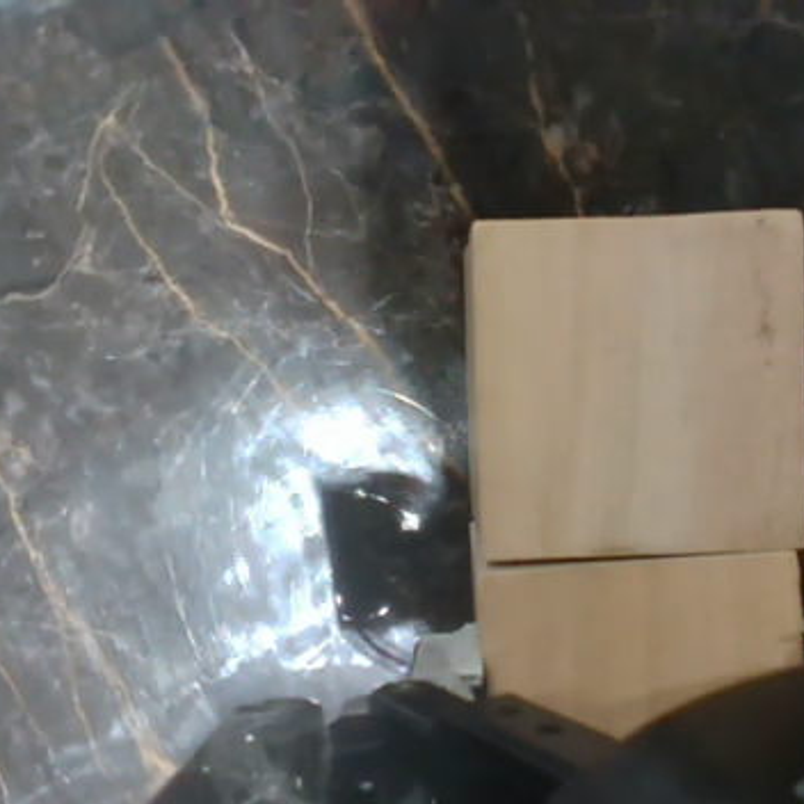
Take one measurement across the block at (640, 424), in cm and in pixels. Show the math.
Actual size ≈ 5.9 cm
Edges: (633, 218), (645, 553)
Size in the image = √((645 - 633)² + (553 - 218)²) = 335 px
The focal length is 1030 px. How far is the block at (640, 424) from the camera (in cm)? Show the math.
Depth = focal length × actual size / size in the image = 1030 × 5.9 / 335 = 18.1 cm
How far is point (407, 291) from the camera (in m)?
0.24
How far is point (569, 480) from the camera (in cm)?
18.3
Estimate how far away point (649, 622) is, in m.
0.18
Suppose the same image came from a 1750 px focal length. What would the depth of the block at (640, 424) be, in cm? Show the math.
Depth = focal length × actual size / size in the image = 1750 × 5.9 / 335 = 30.8 cm
